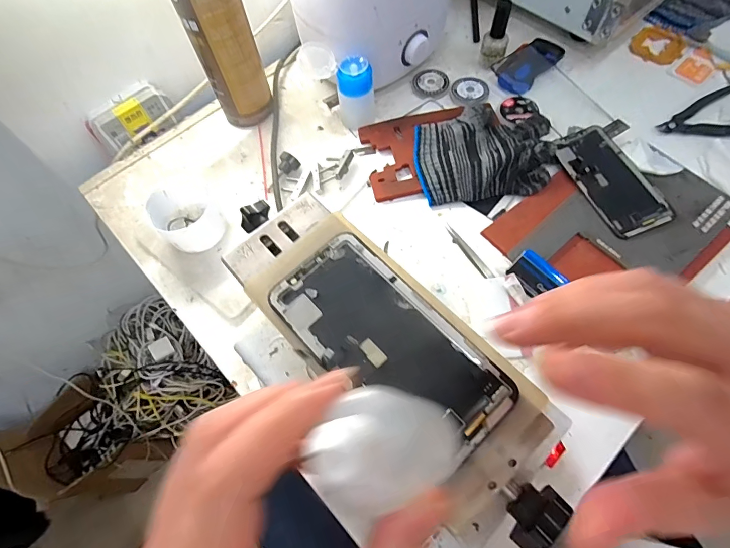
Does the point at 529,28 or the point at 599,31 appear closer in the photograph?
the point at 599,31

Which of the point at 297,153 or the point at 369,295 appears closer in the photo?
the point at 369,295

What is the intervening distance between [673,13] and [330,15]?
47.9cm

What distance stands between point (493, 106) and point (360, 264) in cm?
36.2

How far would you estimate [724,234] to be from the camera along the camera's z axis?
1.309ft

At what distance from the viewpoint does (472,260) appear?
16.02 inches

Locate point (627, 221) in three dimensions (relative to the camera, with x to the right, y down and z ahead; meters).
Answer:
(0.267, -0.053, 0.400)

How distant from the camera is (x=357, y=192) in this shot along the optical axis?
45.5cm

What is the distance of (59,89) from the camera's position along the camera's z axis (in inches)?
16.99

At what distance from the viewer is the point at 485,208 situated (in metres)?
0.433

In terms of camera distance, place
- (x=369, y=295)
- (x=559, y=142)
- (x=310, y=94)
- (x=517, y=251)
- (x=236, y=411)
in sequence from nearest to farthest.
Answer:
(x=236, y=411) < (x=369, y=295) < (x=517, y=251) < (x=559, y=142) < (x=310, y=94)

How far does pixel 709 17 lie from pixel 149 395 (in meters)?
1.135

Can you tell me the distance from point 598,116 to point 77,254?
87.5cm

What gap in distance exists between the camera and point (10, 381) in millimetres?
792

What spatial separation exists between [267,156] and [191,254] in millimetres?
147

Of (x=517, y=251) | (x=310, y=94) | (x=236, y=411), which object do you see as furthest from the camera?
(x=310, y=94)

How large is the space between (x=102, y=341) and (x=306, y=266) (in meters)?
0.872

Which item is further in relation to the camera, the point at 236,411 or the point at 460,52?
the point at 460,52

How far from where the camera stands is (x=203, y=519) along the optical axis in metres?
0.100

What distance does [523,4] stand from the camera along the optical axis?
534 millimetres

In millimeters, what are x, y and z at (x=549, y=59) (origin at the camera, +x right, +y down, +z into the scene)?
(237, -276, 509)

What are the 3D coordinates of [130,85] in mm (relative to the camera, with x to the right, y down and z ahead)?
(-276, -222, 471)

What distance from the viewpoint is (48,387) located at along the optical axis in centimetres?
88.2
